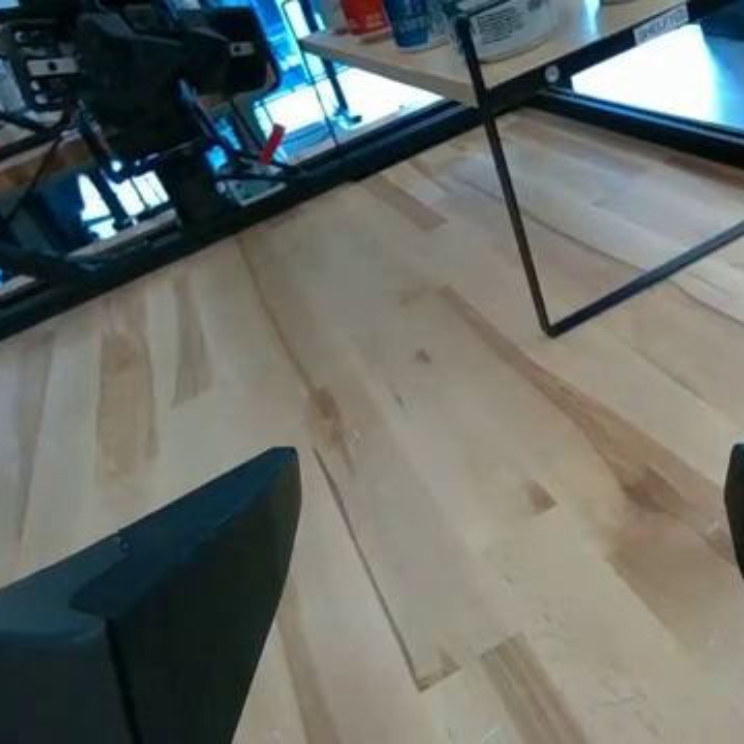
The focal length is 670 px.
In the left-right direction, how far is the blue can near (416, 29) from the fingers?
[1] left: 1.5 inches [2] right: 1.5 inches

[1]

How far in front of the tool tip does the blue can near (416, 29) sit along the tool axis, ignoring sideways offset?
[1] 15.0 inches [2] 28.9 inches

[1]

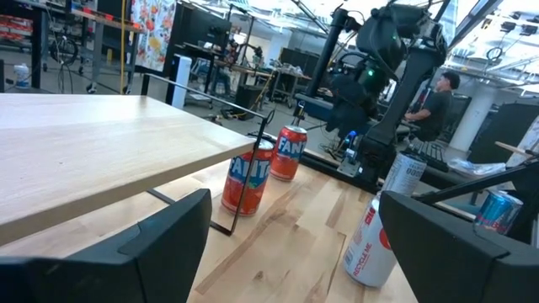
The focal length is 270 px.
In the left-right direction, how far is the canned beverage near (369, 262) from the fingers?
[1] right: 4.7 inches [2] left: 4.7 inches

[1]

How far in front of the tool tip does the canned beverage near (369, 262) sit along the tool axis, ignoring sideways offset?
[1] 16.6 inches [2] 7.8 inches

[2]

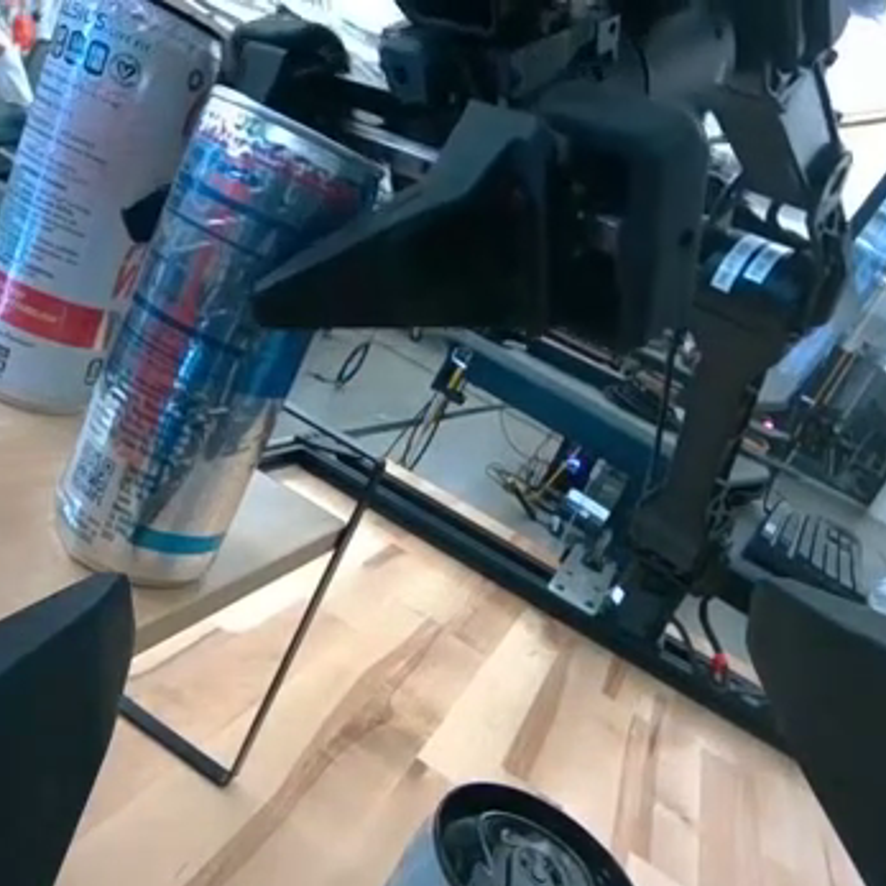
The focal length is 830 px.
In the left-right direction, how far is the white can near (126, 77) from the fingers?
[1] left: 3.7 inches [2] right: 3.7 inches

[1]

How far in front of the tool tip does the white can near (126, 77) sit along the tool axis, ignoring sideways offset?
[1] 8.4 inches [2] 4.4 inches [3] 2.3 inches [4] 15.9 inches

[1]

